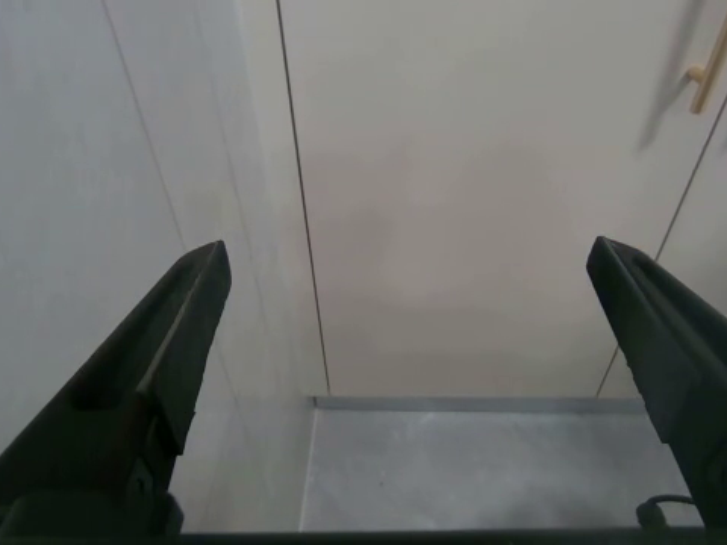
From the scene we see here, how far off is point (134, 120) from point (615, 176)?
43.5 cm

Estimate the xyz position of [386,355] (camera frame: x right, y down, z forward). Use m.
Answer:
(0.032, 0.112, 0.673)

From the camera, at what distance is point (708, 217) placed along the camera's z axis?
502mm

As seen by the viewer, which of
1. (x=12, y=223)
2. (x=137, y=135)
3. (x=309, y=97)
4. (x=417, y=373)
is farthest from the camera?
(x=417, y=373)

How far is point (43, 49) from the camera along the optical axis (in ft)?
0.551

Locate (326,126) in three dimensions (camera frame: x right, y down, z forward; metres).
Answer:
(-0.034, -0.135, 0.462)

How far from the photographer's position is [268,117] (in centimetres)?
46.2

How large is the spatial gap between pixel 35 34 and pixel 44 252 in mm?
72

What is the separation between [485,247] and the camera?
546 millimetres

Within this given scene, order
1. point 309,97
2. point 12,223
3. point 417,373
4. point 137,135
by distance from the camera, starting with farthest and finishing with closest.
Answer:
point 417,373
point 309,97
point 137,135
point 12,223

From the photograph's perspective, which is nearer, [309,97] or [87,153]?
[87,153]

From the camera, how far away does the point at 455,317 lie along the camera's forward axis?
24.39 inches

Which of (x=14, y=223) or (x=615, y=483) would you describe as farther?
(x=615, y=483)

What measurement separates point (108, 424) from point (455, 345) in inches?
23.94

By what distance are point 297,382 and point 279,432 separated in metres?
0.109

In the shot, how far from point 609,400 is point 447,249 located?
0.441 m

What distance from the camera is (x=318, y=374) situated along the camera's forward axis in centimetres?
70.3

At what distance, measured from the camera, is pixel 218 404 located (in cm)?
34.9

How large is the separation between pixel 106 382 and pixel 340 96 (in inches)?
15.71

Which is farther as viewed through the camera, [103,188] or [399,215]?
[399,215]

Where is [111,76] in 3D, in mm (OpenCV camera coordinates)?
(-104, -81, 206)

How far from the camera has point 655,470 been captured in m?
0.730

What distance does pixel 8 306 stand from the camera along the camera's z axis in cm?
15.5
